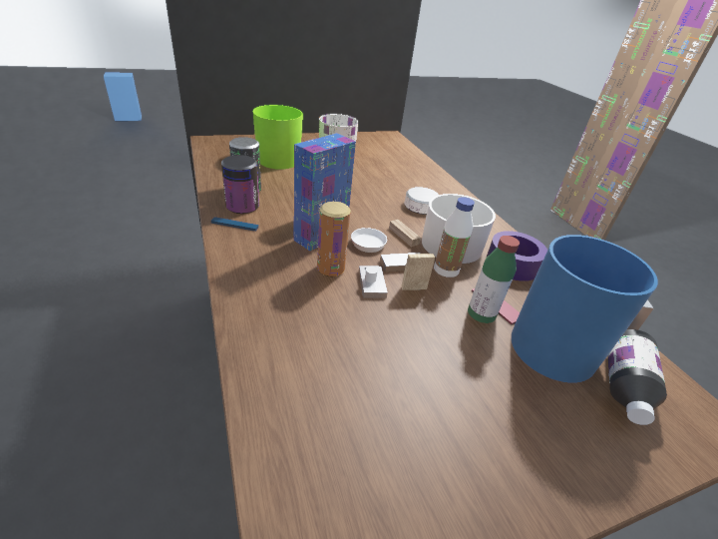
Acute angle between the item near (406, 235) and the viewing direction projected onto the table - 36°
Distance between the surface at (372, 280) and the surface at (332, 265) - 8 centimetres
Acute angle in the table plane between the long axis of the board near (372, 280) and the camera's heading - 10°
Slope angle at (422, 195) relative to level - 0°
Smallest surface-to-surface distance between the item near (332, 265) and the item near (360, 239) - 6 centimetres
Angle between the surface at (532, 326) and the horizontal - 89°
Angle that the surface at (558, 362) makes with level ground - 89°
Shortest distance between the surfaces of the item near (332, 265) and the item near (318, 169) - 4 centimetres
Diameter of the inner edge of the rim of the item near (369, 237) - 7 centimetres
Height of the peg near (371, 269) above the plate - 2 centimetres
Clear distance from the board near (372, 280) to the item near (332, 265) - 3 centimetres
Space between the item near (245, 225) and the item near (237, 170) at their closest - 4 centimetres
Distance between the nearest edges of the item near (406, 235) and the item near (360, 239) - 4 centimetres
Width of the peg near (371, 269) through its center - 2 centimetres
